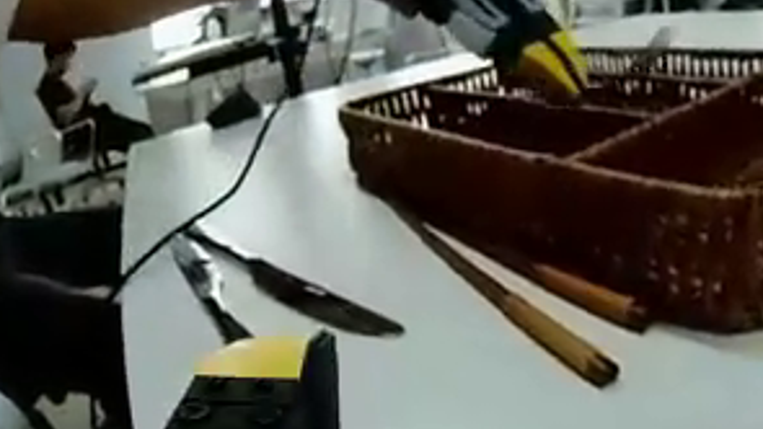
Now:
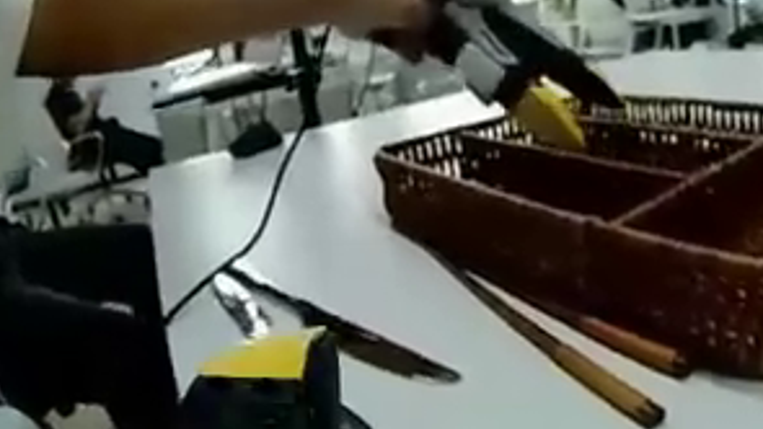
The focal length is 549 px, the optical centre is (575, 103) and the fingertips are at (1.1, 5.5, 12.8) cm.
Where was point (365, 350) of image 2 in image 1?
[312, 306]
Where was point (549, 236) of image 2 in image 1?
[505, 180]
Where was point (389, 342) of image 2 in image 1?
[337, 297]
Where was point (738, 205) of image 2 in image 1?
[709, 148]
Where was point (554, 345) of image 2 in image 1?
[503, 295]
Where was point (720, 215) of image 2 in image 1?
[688, 159]
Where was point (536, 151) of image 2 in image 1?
[502, 99]
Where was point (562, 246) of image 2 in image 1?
[518, 190]
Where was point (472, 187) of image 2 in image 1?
[430, 133]
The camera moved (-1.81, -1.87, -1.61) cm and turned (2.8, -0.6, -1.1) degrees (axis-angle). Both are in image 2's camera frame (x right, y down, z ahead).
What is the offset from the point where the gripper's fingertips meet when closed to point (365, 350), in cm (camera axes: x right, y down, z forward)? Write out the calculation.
Match in image 1: (312, 306)
Lens distortion: too large to triangulate
Depth by eye: about 22.8 cm
Right of the camera: about -10.1 cm
Down from the camera: about 11.8 cm
From the fingertips = (right, down, depth) - fingertips = (-10.1, 11.8, 22.8) - (1.1, 5.5, 12.8) = (-11.2, 6.3, 10.0) cm
Would closing now pinch that exact spot? no
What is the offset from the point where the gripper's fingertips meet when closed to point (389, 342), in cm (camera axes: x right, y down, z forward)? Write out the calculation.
Match in image 1: (337, 297)
Lens distortion: too large to triangulate
Depth by eye: about 23.3 cm
Right of the camera: about -8.9 cm
Down from the camera: about 11.5 cm
From the fingertips = (right, down, depth) - fingertips = (-8.9, 11.5, 23.3) - (1.1, 5.5, 12.8) = (-10.0, 6.0, 10.5) cm
Would closing now pinch that exact spot? no
